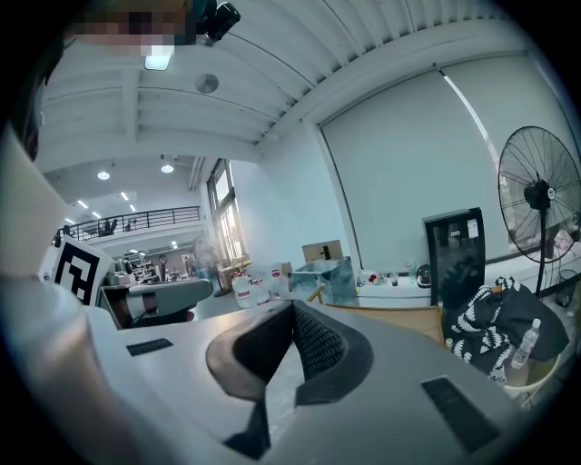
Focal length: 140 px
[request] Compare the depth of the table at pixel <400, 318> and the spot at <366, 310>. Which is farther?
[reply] the spot at <366, 310>
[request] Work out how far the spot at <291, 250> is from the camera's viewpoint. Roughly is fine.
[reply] 2.1 m
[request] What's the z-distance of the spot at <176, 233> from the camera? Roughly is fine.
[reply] 4.9 m
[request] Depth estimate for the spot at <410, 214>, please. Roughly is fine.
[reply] 1.1 m
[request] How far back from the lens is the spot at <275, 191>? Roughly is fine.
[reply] 2.2 m
